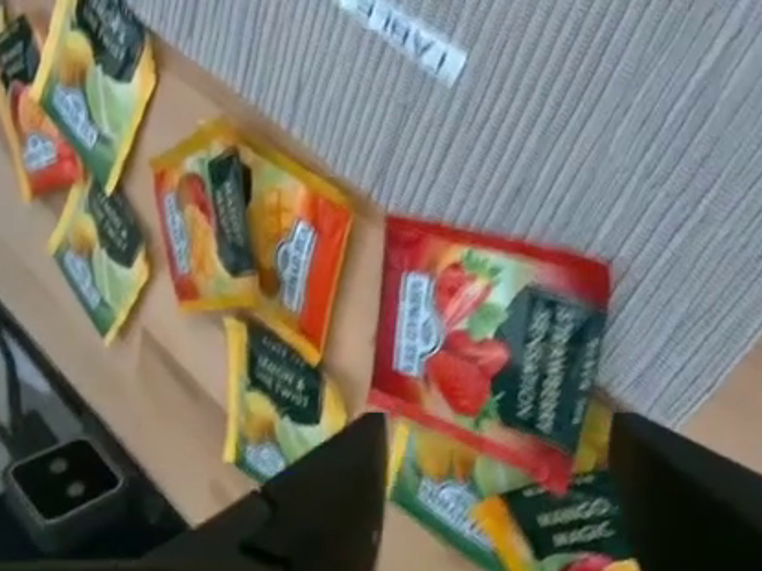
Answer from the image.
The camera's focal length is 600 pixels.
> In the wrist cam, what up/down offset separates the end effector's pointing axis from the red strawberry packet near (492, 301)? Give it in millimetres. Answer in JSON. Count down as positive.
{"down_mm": -4}
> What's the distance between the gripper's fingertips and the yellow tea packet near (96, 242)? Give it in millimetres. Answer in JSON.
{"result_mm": 263}
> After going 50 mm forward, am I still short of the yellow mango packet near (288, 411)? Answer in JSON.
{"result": true}
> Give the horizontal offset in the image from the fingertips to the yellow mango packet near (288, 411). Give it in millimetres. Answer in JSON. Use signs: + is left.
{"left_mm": 77}
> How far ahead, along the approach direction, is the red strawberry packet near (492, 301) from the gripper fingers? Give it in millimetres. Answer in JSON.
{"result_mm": 67}
